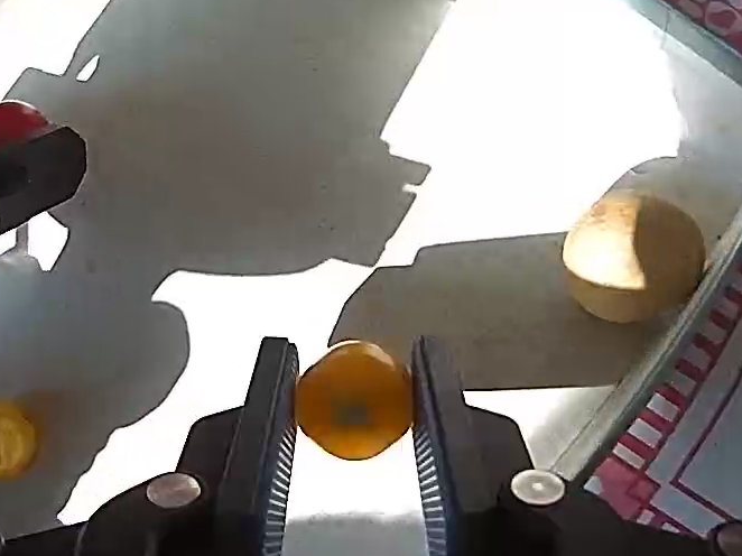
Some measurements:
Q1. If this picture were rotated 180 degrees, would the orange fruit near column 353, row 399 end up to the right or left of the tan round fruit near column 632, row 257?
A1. right

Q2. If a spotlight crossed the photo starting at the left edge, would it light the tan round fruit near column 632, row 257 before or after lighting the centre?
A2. after

